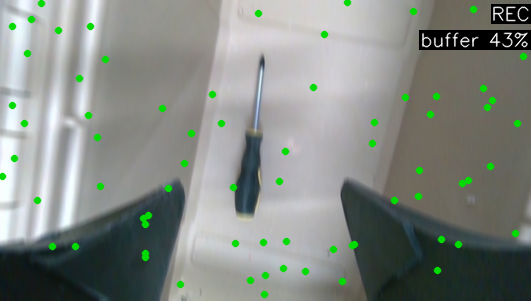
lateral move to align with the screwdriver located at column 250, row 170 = 14 millimeters left
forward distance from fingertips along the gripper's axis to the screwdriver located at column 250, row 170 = 75 millimeters
